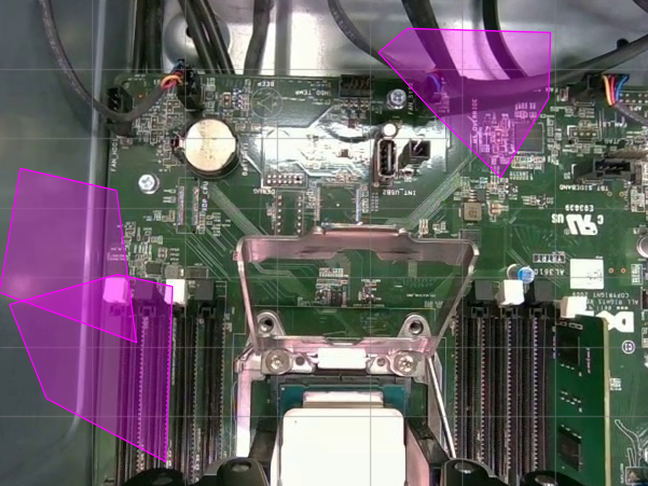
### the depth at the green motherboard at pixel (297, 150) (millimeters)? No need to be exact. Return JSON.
{"estimate_mm": 165}

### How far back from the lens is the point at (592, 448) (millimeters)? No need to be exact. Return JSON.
{"estimate_mm": 132}

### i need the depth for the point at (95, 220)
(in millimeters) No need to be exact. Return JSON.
{"estimate_mm": 156}

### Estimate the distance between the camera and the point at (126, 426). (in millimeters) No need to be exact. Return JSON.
{"estimate_mm": 152}

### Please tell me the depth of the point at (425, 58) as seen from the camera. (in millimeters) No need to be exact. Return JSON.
{"estimate_mm": 185}

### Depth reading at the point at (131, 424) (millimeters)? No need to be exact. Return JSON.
{"estimate_mm": 152}

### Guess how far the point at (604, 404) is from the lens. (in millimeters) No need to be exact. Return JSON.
{"estimate_mm": 128}

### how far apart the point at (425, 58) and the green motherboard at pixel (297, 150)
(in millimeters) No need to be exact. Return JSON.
{"estimate_mm": 72}

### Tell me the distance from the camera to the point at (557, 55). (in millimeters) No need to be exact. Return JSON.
{"estimate_mm": 184}

